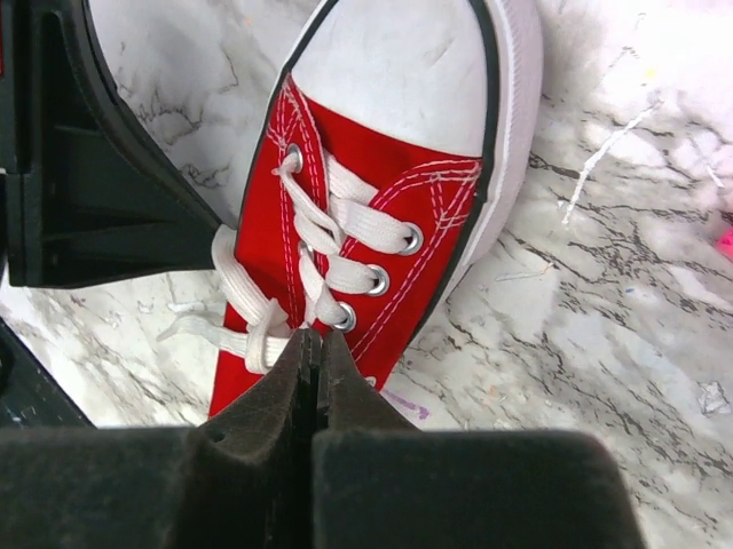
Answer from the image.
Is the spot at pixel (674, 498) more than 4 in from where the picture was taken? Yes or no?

Yes

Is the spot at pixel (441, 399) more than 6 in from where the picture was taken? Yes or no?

Yes

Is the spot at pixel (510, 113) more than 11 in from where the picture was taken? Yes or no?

No

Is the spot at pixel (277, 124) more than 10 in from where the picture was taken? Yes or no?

No

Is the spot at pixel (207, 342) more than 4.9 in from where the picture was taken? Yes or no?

Yes

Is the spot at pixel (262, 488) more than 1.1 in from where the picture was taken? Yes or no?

Yes

